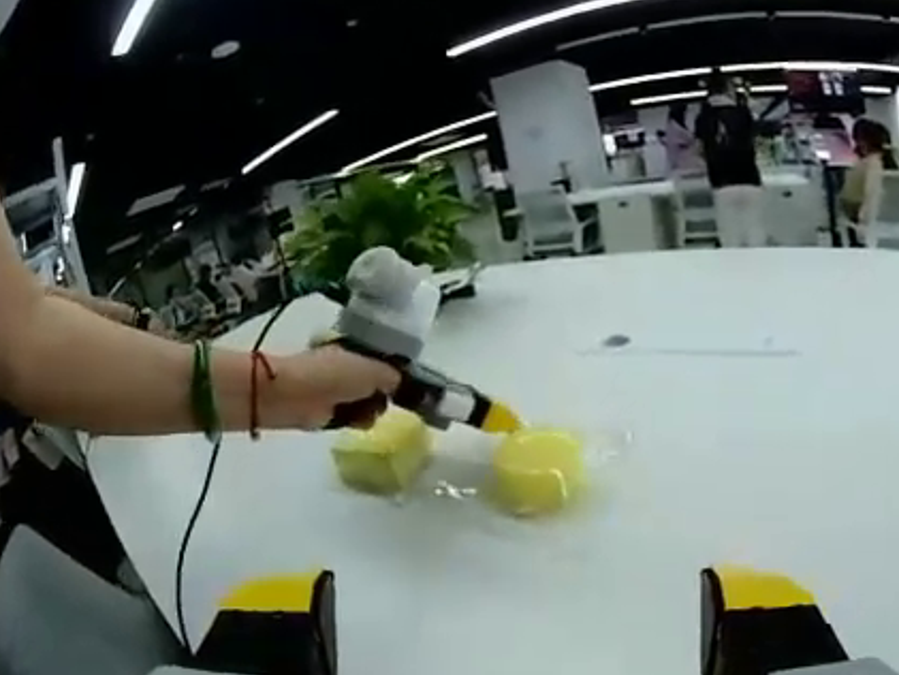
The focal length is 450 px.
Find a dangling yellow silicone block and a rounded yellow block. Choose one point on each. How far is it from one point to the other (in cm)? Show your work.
Dangling yellow silicone block: at (383, 458), depth: about 40.6 cm
Rounded yellow block: at (541, 464), depth: about 34.7 cm
Offset across the image: about 14.5 cm
Depth offset = 40.6 - 34.7 = 5.9 cm
Distance = sqrt(offset across the image^2 + depth offset^2) = sqrt(14.5^2 + 5.9^2) = 15.7 cm
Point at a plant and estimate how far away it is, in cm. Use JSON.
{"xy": [413, 214], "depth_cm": 77.9}
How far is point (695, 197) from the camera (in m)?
2.77
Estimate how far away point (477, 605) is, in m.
0.28
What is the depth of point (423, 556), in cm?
32.9
